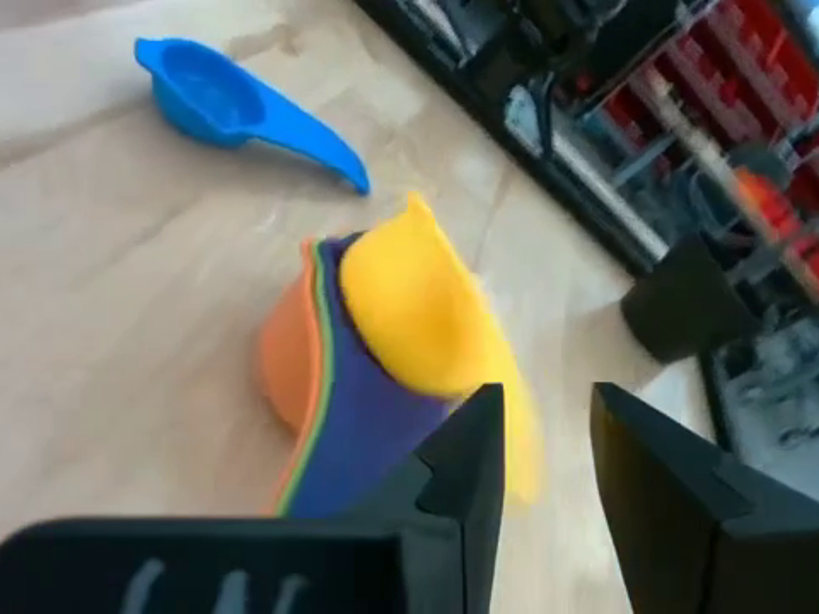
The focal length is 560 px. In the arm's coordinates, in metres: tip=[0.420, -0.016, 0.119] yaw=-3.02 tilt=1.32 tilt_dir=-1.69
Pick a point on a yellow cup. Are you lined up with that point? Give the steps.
Yellow cup: pixel (413, 307)
Where the gripper would land if lowered straight down: (248, 600)
Gap right in the picture ~ -0.010 m (measured in the arm's xy plane; from this camera angle, the point appears right of the landing spot)
Gap up in the picture ~ 0.055 m
Picture right, in the arm's axes = (cos(yaw), sin(yaw)) = (cos(-3.02), sin(-3.02)) = (-0.993, -0.121)
Picture up, in the arm's axes = (-sin(yaw), cos(yaw)) = (0.121, -0.993)
Move = gap right * picture right + gap up * picture up = -0.010 * (-0.993, -0.121) + 0.055 * (0.121, -0.993) = (0.017, -0.053) m
Goal = tip + move = (0.420, -0.016) + (0.017, -0.053) = (0.437, -0.069) m
Distance to move = sqrt(0.017**2 + (-0.053)**2) = 0.056 m
Lined up (within 0.02 m)? 0.056 >= 0.02, so no
